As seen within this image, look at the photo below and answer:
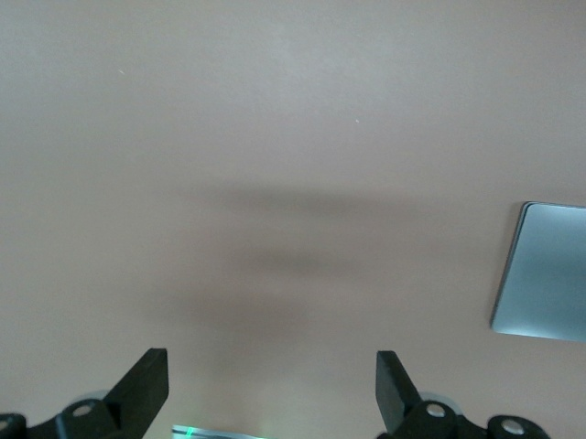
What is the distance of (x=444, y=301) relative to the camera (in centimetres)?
54.8

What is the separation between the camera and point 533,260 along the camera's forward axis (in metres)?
0.516

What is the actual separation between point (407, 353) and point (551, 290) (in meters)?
0.235

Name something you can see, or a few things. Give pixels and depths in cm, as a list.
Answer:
- laptop (541, 272): 52.0 cm

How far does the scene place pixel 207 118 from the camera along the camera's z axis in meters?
0.493

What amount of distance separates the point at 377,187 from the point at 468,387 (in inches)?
14.76

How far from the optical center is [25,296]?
23.11 inches

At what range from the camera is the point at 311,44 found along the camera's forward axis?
460 millimetres

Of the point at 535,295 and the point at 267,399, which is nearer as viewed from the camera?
the point at 535,295

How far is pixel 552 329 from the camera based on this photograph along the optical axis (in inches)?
21.46

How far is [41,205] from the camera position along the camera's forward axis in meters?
0.542

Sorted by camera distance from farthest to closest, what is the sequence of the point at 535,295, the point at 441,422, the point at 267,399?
the point at 267,399
the point at 535,295
the point at 441,422

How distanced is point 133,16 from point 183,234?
0.993 ft

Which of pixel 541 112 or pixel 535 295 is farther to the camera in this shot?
pixel 535 295

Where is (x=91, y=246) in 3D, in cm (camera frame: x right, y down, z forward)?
(-32.3, 3.6, 55.6)

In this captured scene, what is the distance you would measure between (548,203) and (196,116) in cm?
51.2

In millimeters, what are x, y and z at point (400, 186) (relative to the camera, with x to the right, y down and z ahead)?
(149, -53, 504)

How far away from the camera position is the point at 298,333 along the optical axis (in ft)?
1.892
